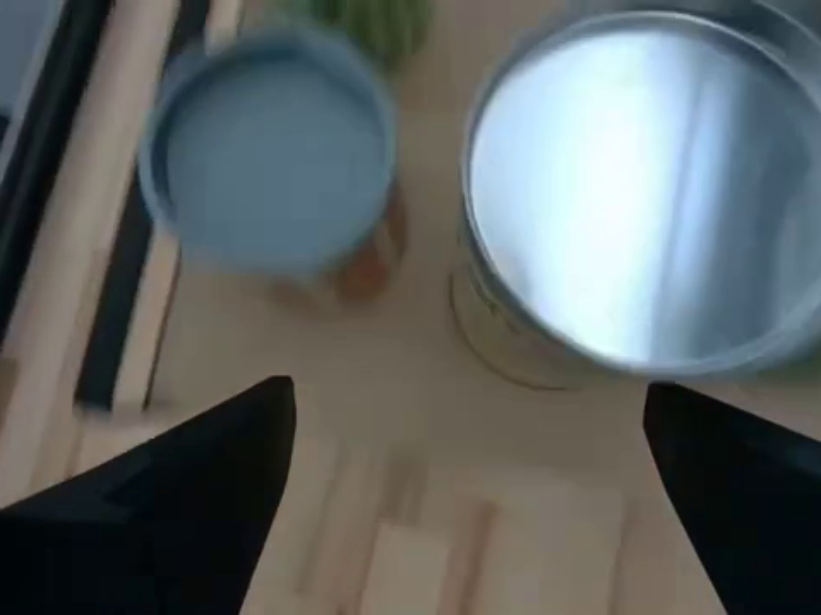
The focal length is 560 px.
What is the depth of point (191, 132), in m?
0.141
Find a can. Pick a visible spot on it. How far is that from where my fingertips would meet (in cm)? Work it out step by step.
Where the fingertips would meet: pixel (483, 410), depth ≈ 11.0 cm
Can: pixel (266, 153), depth ≈ 14.1 cm
Ahead = object depth - fingertip depth = 14.1 - 11.0 = 3.1 cm
Right of the fingertips ≈ -5.2 cm
Down from the fingertips ≈ -6.0 cm
Distance = √(ahead² + right² + down²) = √(3.1² + (-5.2)² + (-6.0)²) = 8.5 cm
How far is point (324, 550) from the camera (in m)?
0.317
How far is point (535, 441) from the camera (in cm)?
17.9
